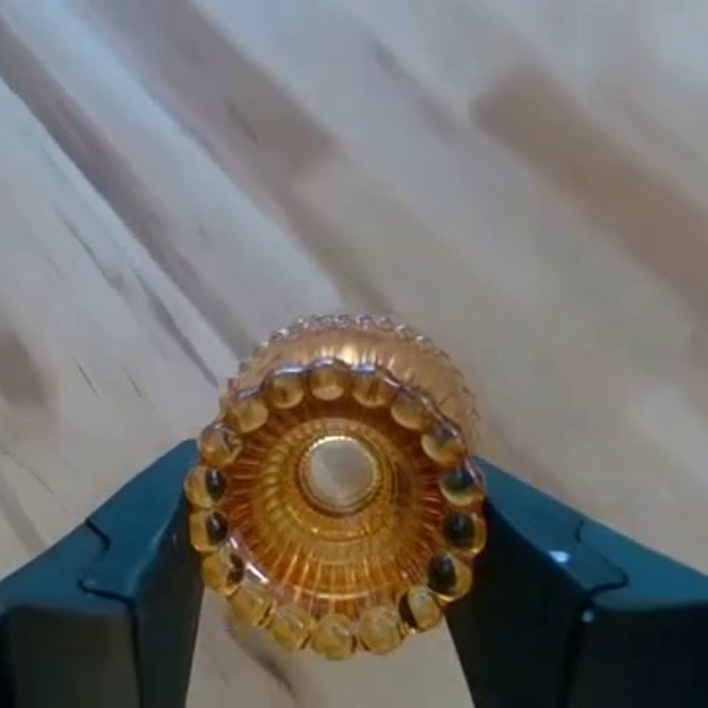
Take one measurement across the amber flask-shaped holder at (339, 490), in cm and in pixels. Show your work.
Actual size ≈ 3.7 cm
Opposite edges: (190, 499), (478, 474)
Apparent size = √((478 - 190)² + (499 - 474)²) = 289 px
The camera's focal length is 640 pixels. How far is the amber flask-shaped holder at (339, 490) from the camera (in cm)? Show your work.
Distance from the camera = focal length · actual size / apparent size = 640 · 3.7 / 289 = 8.2 cm
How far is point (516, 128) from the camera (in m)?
0.248
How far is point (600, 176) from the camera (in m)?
0.238
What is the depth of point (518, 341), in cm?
22.1
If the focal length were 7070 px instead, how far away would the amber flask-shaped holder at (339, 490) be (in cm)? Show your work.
Distance from the camera = focal length · actual size / apparent size = 7070 · 3.7 / 289 = 90.5 cm
